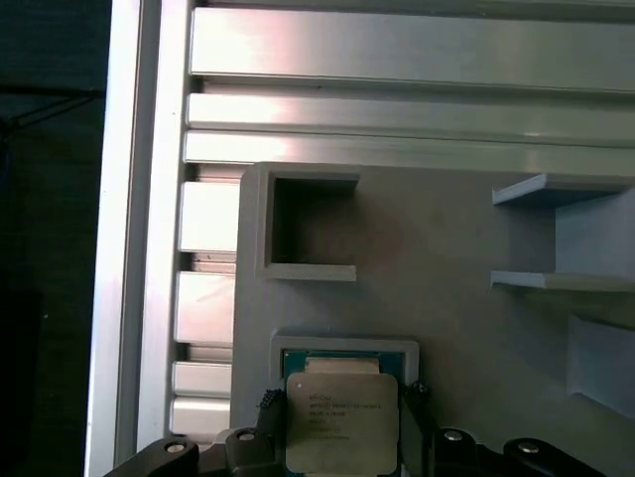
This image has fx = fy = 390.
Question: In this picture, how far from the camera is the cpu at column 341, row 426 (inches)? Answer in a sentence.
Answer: In this image, the depth of the cpu at column 341, row 426 is roughly 5.9 inches.

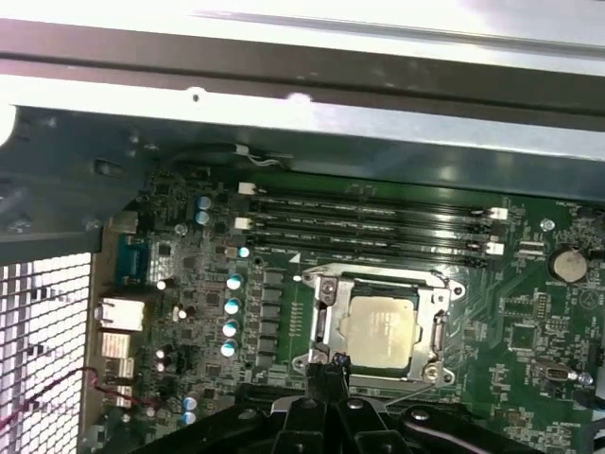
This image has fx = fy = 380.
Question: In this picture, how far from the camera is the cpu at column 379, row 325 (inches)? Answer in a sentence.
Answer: In this image, the depth of the cpu at column 379, row 325 is roughly 9.0 inches.

